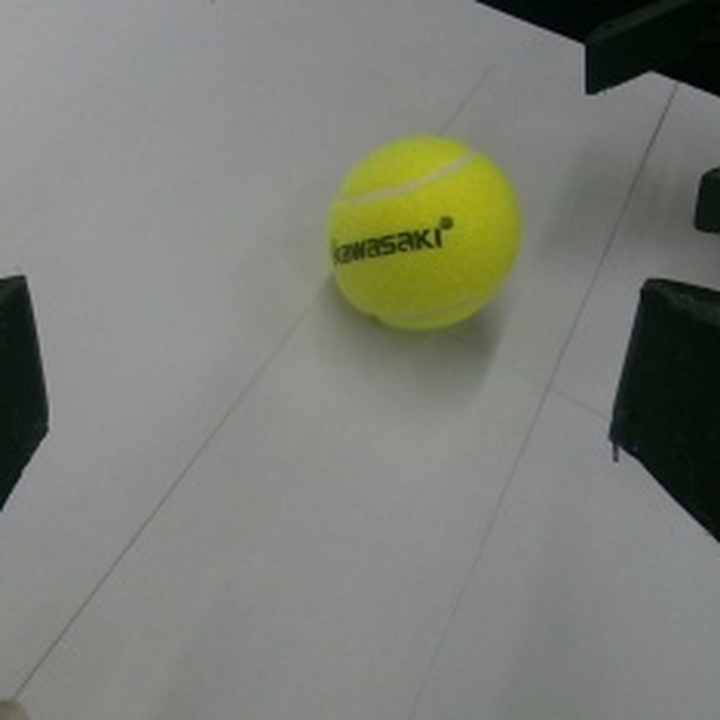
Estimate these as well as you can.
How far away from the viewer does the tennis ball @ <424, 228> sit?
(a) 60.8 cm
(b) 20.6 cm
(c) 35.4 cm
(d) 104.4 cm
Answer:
b
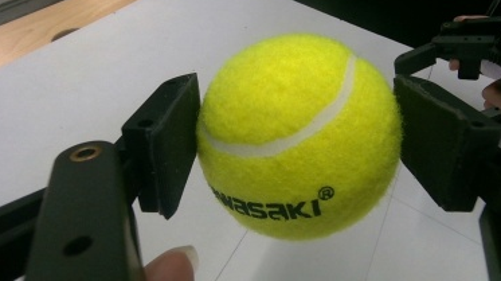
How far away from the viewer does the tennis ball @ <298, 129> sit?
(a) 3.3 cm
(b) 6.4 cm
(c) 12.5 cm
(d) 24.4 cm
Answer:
b
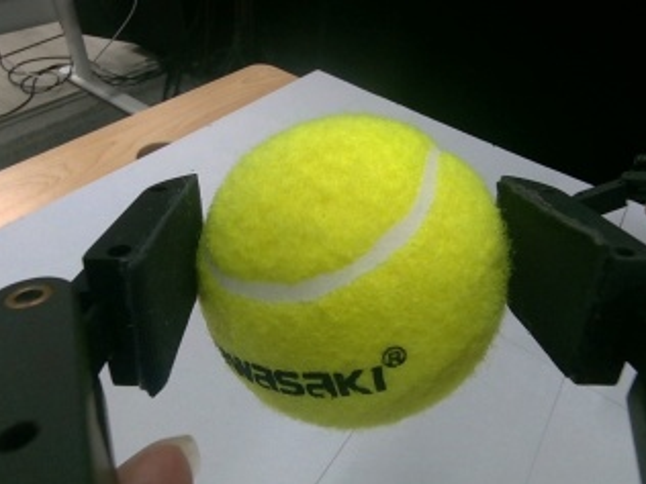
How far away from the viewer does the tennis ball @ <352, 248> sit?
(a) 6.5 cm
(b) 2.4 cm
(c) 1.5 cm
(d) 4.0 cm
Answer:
a
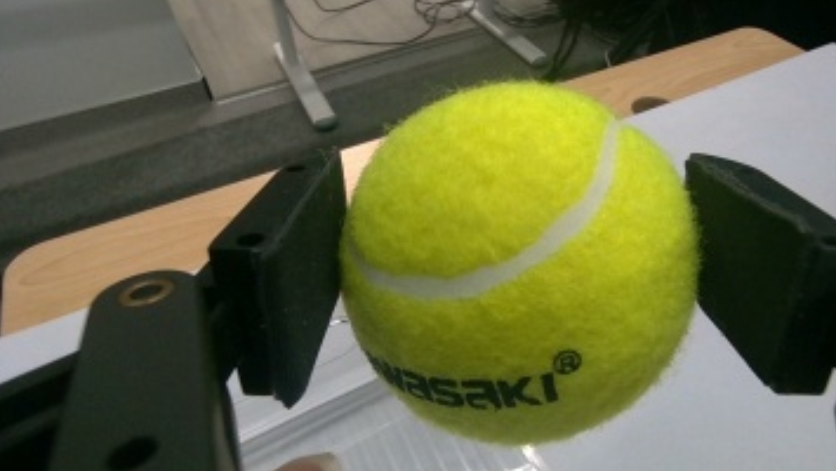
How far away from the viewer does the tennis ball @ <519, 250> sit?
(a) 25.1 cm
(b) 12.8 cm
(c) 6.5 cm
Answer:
c
